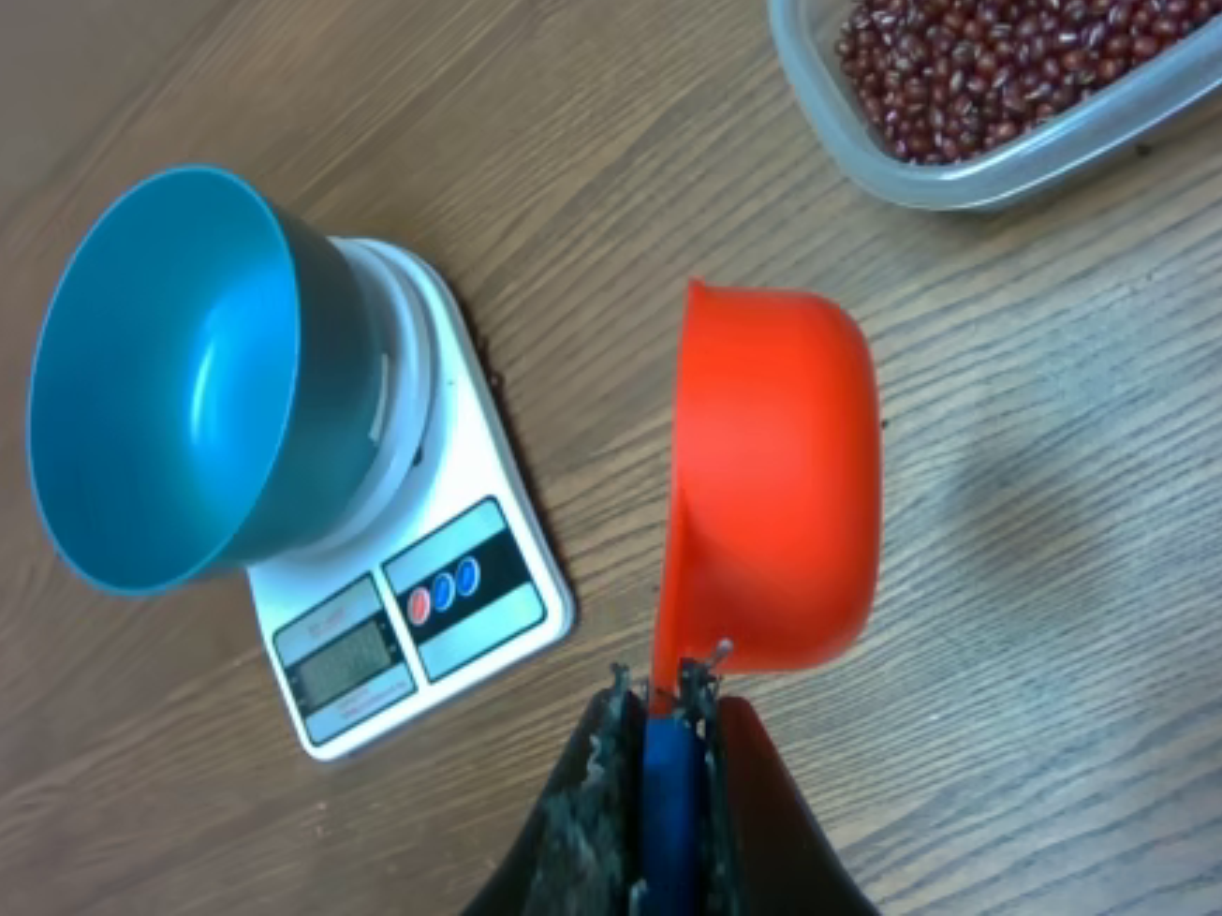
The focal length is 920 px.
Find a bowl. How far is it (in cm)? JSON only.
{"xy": [1082, 141], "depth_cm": 24.1}
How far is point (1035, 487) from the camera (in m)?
0.297
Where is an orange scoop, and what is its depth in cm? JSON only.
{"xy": [771, 568], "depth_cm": 11.9}
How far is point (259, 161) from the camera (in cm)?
50.3
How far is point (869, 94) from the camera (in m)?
0.300
